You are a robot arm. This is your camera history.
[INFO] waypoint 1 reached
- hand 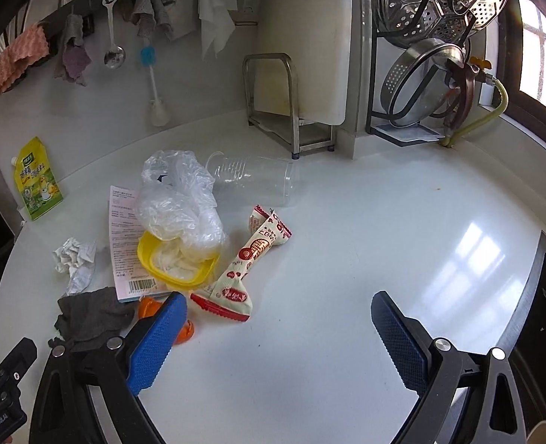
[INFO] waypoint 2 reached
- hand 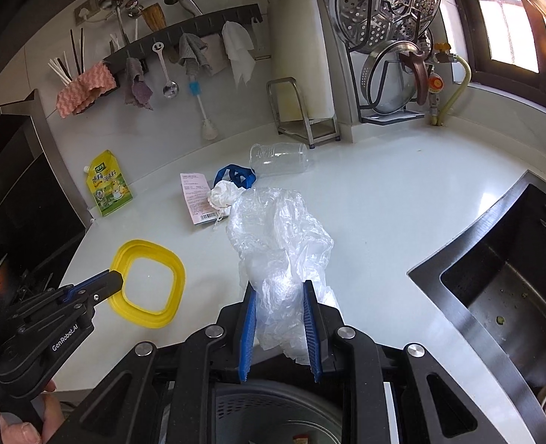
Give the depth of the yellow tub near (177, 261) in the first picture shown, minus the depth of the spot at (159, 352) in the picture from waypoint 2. 12.9 cm
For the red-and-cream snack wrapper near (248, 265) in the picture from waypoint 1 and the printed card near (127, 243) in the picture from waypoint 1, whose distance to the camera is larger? the printed card
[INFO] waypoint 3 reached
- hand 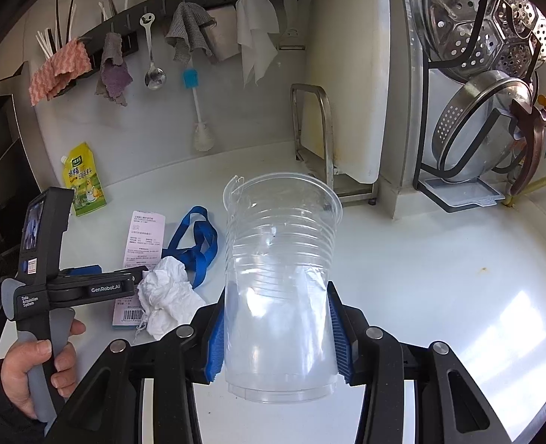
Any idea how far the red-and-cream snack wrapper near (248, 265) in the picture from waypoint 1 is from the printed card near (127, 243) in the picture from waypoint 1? approximately 15.3 cm
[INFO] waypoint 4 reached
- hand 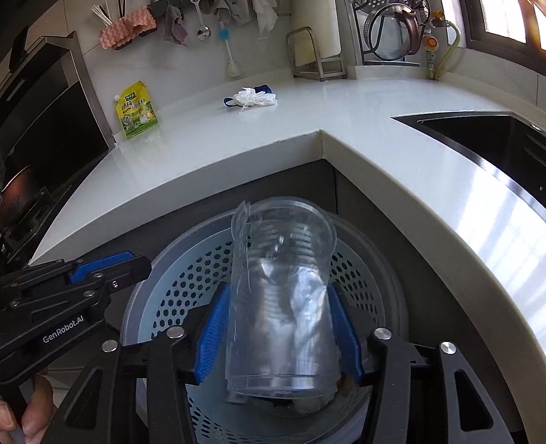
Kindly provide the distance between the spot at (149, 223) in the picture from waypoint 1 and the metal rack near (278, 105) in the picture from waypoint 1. approximately 29.1 cm
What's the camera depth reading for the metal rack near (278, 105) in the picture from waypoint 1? approximately 35.1 cm
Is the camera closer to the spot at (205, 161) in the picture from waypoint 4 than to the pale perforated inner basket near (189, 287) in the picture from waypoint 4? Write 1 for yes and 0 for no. 1
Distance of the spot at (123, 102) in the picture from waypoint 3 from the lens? approximately 31.3 cm
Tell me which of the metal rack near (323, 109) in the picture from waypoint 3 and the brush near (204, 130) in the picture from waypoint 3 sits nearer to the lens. the metal rack
